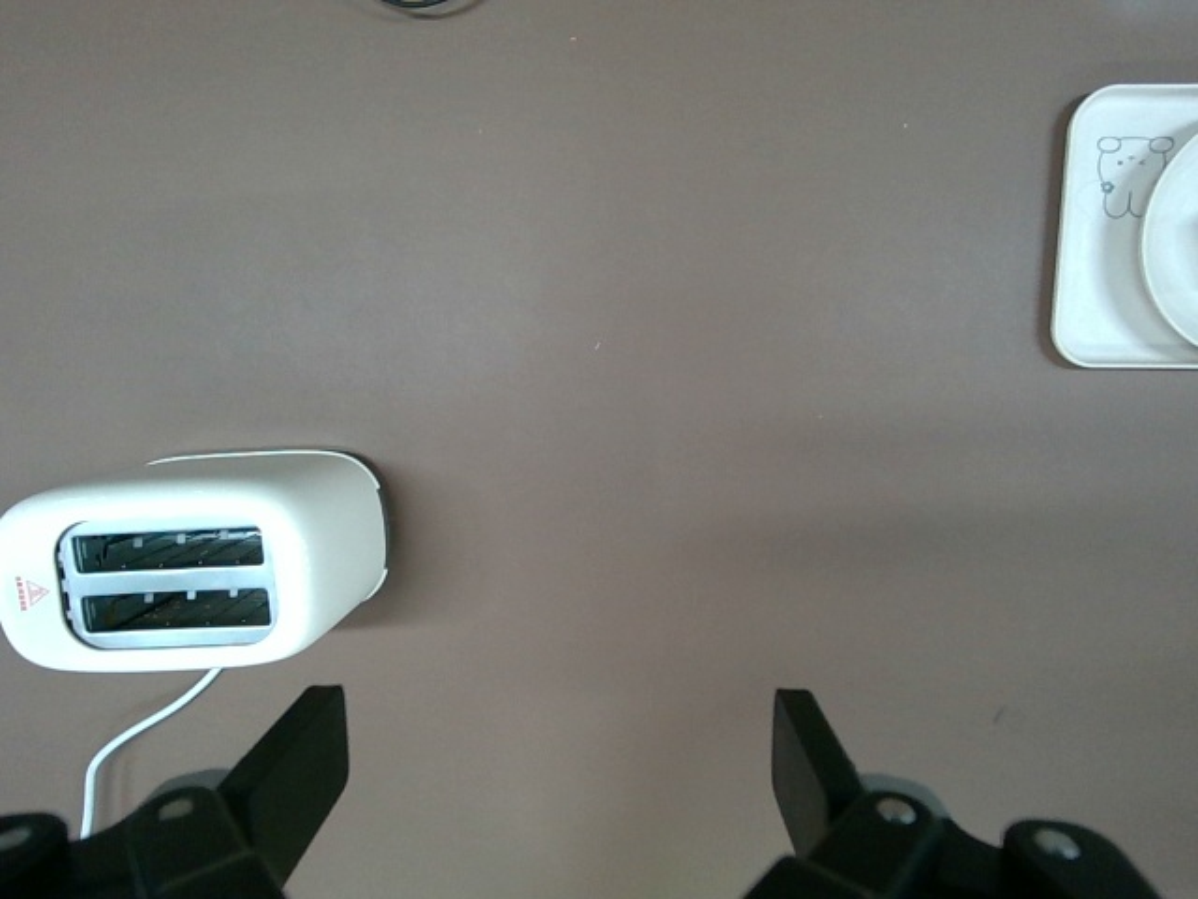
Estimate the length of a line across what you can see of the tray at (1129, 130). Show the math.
Real size ≈ 22.3 cm
Edge pixels: (1124, 85), (1124, 366)
Apparent size = 366 - 85 = 281 px
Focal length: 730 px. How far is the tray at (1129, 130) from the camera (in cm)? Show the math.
Depth = focal length · real size / apparent size = 730 · 22.3 / 281 = 57.9 cm
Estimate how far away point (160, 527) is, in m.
0.486
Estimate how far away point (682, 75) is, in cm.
58.4
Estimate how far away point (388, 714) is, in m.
0.655
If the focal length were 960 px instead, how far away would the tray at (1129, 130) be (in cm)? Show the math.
Depth = focal length · real size / apparent size = 960 · 22.3 / 281 = 76.2 cm
